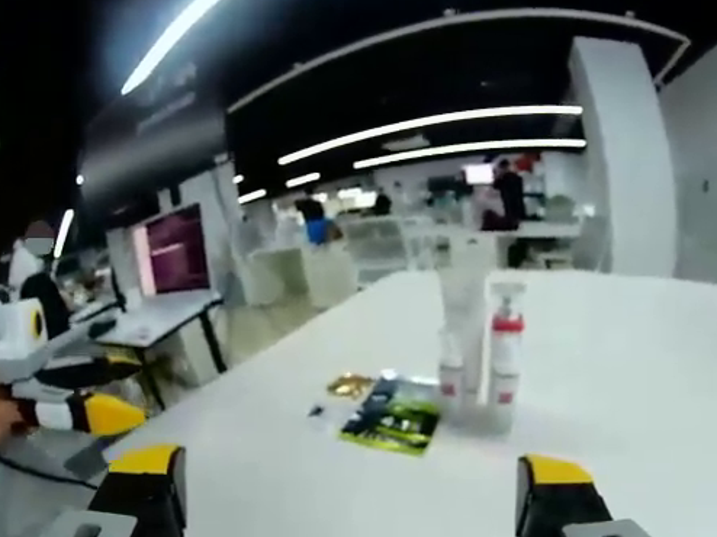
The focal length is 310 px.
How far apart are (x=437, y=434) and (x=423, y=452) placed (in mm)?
35

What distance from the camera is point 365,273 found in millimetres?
2237

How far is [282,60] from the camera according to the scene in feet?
8.263

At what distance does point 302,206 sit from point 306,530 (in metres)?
4.477

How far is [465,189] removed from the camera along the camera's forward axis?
4.949 metres

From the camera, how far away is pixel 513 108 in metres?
3.776

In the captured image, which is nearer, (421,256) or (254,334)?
(421,256)

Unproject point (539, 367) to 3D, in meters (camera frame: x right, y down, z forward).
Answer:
(0.293, 0.149, 0.415)

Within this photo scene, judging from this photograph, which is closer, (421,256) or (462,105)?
(421,256)

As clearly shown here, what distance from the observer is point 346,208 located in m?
5.475

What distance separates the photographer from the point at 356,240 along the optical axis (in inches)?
86.06

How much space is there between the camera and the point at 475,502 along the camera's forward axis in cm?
21.0

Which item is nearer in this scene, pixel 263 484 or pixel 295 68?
pixel 263 484

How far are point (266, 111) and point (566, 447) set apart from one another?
4.590m

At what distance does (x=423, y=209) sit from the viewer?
17.227ft

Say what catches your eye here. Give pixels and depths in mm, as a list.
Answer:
- bottles (505, 354): 292 mm

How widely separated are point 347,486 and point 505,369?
0.690ft

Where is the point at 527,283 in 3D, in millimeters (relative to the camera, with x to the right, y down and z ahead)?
(526, 32, 858)
